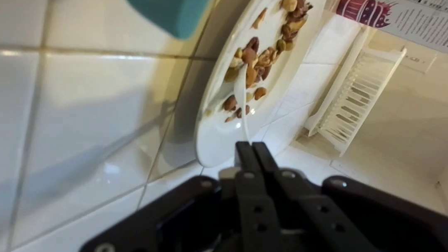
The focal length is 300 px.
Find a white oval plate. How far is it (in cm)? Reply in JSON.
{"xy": [217, 133], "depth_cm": 29.4}
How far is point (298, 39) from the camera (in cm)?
33.2
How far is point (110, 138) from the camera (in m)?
0.185
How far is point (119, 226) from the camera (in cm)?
9.5
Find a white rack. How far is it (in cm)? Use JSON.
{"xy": [370, 65], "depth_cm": 92.8}
